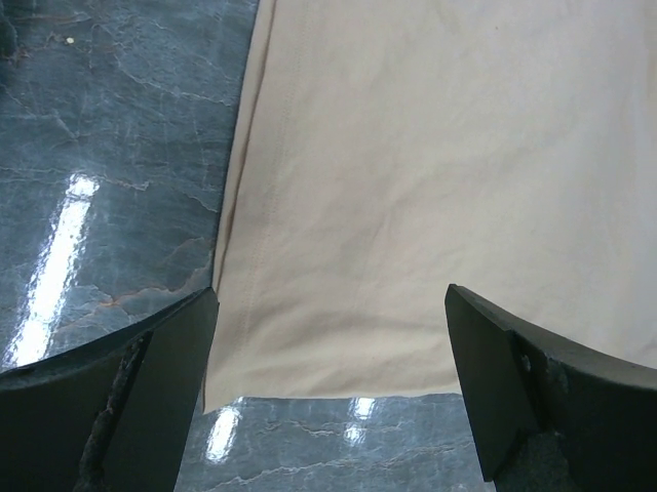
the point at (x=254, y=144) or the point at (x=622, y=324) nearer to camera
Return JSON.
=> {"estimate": "point at (x=254, y=144)"}
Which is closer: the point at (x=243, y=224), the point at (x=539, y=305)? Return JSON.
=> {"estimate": "point at (x=243, y=224)"}
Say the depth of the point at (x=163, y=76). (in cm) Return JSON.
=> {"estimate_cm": 21.8}
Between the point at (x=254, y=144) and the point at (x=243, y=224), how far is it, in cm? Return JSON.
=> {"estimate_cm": 4.9}
